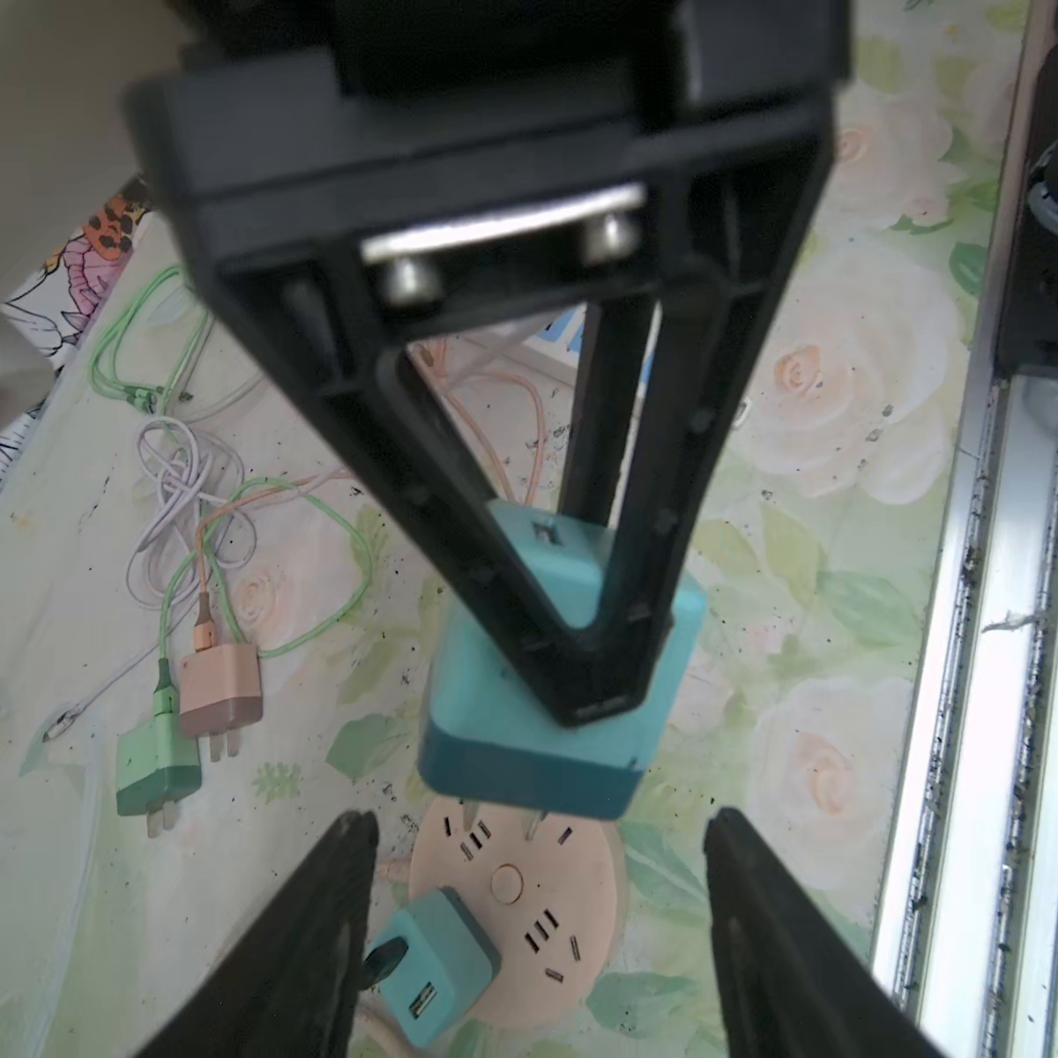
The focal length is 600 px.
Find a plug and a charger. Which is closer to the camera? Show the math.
Plug: pixel (159, 773), depth ≈ 35.0 cm
Charger: pixel (500, 751), depth ≈ 9.8 cm
Comparison: 9.8 < 35.0
Answer: charger
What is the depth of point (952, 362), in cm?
31.2
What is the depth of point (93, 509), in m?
0.482
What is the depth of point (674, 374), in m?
0.073
